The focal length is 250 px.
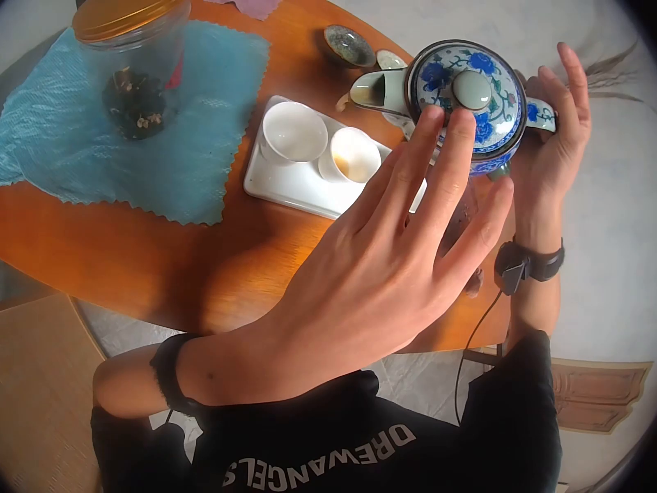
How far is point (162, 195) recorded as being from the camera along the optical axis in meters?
0.199

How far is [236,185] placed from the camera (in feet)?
0.776

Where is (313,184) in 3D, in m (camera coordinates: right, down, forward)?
(-0.016, -0.070, 0.278)

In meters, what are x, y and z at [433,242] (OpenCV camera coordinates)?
(0.050, -0.002, 0.114)

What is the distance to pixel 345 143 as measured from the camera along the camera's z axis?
0.234 metres

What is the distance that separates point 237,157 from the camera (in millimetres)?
238

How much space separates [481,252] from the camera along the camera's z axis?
0.116 m

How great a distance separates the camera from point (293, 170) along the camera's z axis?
10.48 inches

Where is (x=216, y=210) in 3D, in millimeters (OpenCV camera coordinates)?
(-108, -35, 226)

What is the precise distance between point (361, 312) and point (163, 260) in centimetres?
18.9

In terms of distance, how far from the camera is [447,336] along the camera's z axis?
16.29 inches

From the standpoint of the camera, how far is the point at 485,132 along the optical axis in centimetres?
12.0

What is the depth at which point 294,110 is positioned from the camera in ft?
0.692
